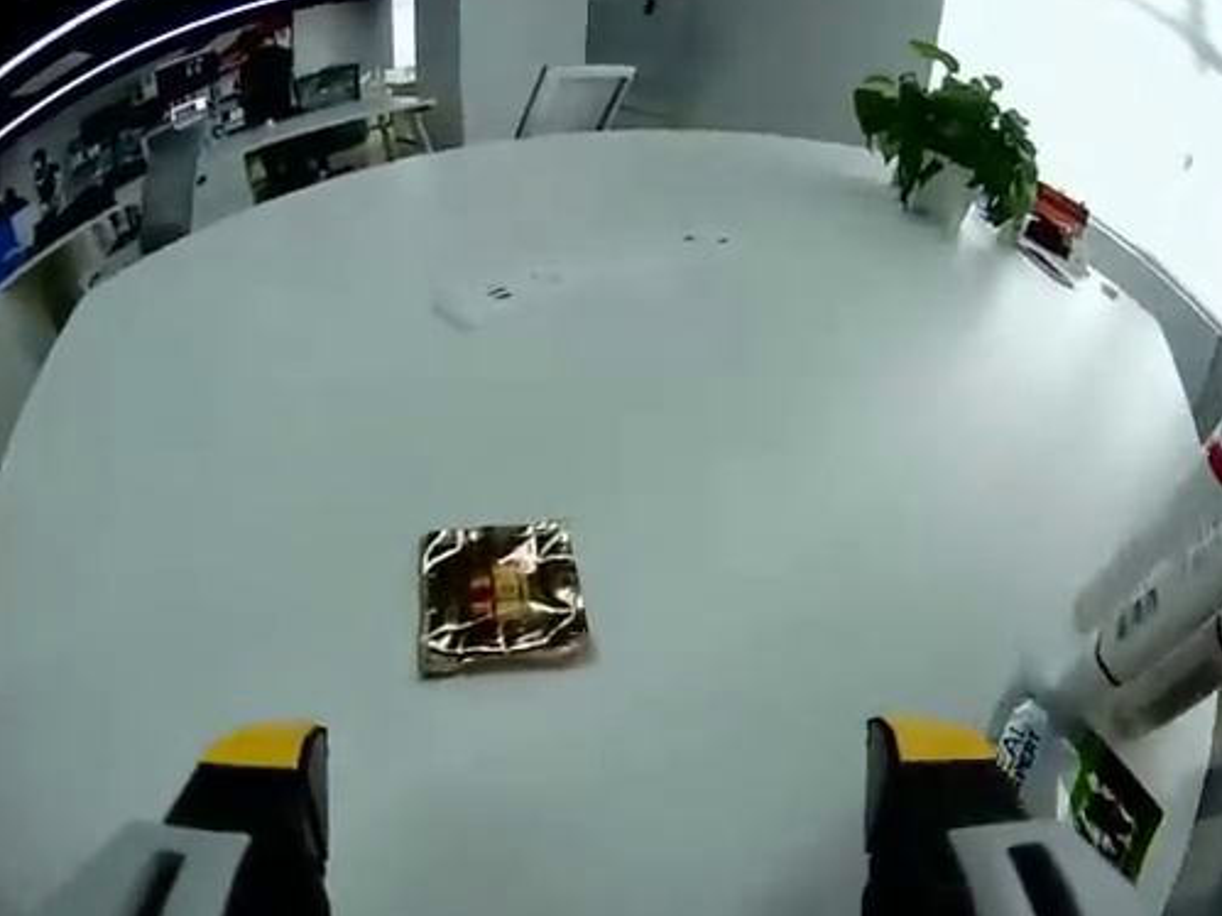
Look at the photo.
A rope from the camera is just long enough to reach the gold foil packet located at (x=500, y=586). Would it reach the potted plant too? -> No
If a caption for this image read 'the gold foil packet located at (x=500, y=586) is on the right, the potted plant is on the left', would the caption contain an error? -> Yes
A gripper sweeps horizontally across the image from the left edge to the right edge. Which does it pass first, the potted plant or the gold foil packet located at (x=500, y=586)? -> The gold foil packet
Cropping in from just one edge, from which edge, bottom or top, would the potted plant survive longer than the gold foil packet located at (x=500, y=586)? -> Bottom
